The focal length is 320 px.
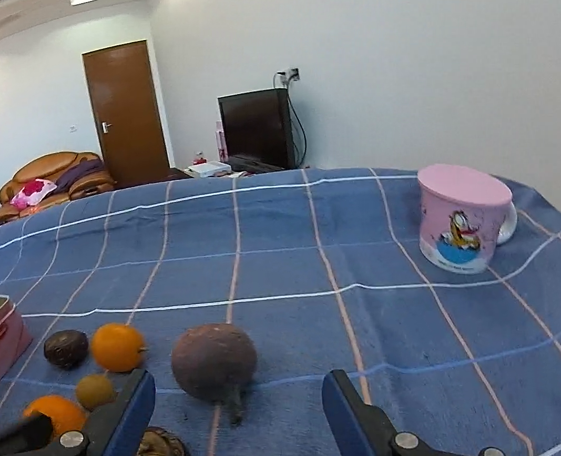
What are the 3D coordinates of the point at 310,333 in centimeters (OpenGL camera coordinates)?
(2.2, -7.4, -21.9)

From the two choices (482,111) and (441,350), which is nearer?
(441,350)

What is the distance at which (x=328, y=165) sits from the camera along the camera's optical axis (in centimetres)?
159.5

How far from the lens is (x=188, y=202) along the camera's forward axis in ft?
1.28

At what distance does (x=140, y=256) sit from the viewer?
13.93 inches

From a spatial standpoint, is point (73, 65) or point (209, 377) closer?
point (209, 377)

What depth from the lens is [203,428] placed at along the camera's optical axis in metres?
0.15

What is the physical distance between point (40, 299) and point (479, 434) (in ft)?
1.39

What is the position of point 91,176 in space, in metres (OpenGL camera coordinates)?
(-1.959, 0.632, -2.997)

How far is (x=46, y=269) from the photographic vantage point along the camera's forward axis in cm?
35.8

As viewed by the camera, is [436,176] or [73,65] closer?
[436,176]

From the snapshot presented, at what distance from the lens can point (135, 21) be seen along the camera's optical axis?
11.311 ft

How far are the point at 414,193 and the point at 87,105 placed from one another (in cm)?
431.9

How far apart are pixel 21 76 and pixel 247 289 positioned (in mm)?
4561

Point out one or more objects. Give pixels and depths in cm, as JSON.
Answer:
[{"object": "round brown fruit", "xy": [214, 359], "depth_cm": 15.5}]

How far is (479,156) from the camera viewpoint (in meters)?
0.89

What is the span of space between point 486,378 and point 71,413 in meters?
0.26

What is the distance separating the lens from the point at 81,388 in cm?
15.2
